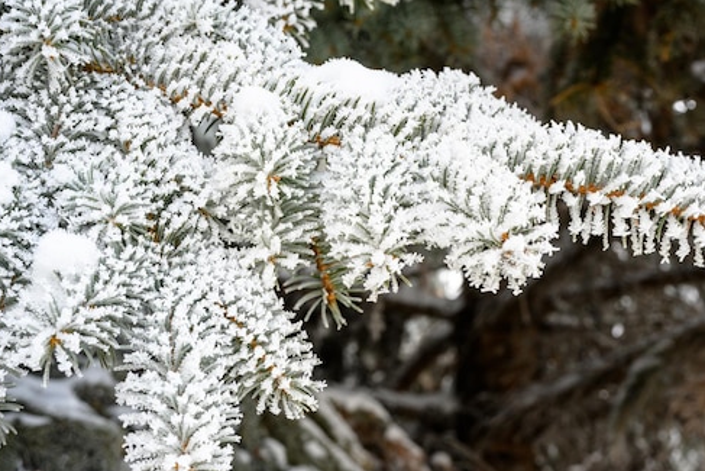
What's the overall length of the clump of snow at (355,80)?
6.0 centimetres
